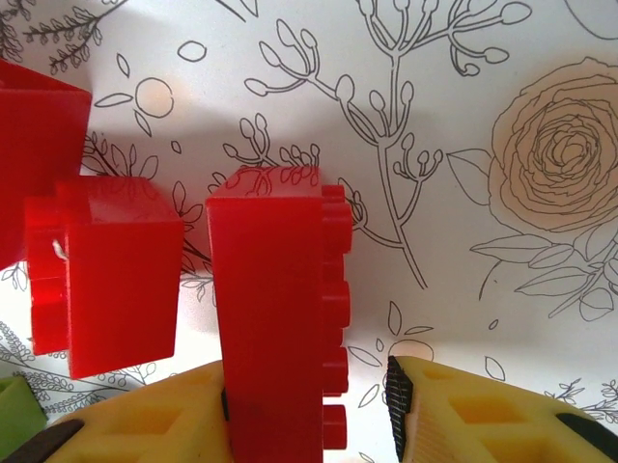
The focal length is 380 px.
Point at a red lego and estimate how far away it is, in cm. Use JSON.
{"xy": [280, 226], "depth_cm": 6.1}
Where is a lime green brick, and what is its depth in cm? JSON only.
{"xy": [22, 417], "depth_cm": 11.4}
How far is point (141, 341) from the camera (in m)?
0.081
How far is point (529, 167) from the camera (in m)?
0.087
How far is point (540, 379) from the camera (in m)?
0.106
